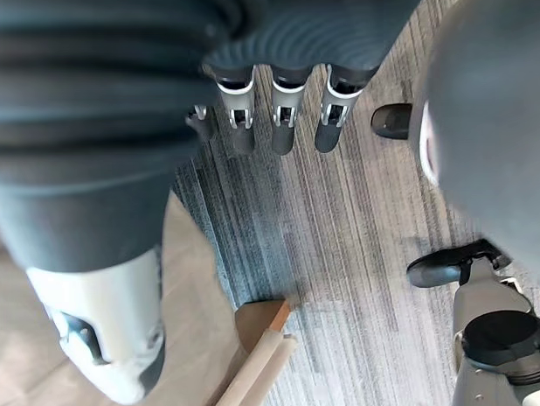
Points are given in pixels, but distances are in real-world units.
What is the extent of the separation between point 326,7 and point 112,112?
55 mm

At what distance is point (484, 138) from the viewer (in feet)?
0.412

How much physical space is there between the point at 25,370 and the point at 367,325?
64.9cm

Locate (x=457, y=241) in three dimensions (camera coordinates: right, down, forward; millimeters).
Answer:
(392, 80, 557)

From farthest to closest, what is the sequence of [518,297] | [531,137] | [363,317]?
1. [363,317]
2. [518,297]
3. [531,137]

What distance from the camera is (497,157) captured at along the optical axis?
12.1cm

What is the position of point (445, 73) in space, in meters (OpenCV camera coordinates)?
(0.089, -0.066, 0.139)

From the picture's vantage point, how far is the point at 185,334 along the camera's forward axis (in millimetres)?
352

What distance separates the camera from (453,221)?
55.4 cm

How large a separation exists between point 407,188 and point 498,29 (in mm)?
502

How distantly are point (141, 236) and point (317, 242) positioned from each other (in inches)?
24.05

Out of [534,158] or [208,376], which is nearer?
[534,158]

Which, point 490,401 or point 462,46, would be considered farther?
point 490,401

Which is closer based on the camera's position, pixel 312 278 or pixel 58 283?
pixel 58 283

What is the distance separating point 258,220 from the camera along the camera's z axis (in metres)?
0.682

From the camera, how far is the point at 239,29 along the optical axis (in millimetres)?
65

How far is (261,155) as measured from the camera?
64.9 centimetres

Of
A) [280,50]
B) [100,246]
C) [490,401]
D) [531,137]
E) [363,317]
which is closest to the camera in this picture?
[100,246]

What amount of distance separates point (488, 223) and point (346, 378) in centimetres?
72.8

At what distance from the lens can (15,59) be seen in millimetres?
40

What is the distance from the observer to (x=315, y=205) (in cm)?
63.3

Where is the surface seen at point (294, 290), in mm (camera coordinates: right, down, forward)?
(65, 232, 688)
